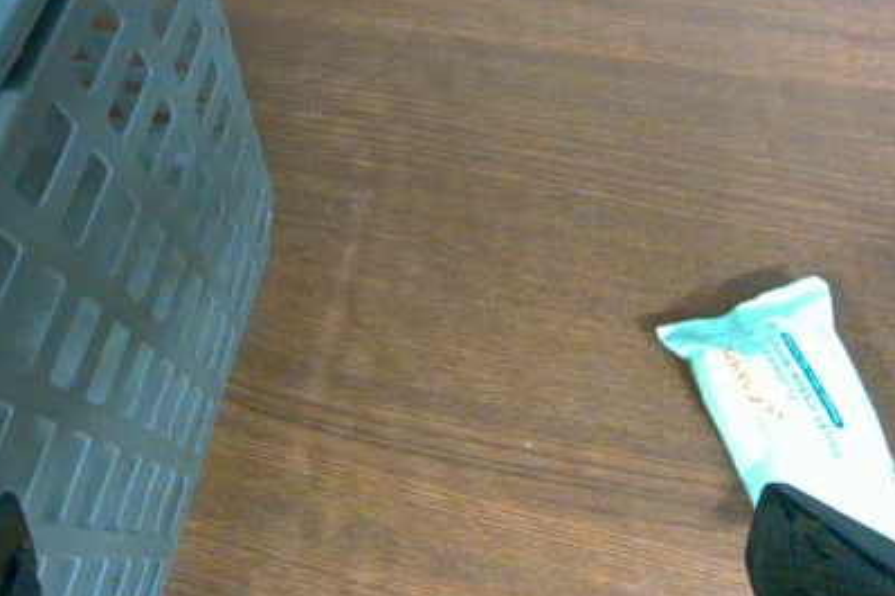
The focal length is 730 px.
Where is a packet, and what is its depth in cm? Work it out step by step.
Position in the image: (781, 385)
Edges: (736, 469), (865, 391)
Span in the image = √((865 − 736)² + (469 − 391)²) = 151 px
Actual span ≈ 6.7 cm
Depth = focal length × actual span / span in the image = 730 × 6.7 / 151 = 32.4 cm
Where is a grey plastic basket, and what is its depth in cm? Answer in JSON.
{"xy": [21, 363], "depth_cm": 19.1}
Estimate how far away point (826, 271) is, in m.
0.39
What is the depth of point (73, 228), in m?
0.21
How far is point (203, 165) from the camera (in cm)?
30.0
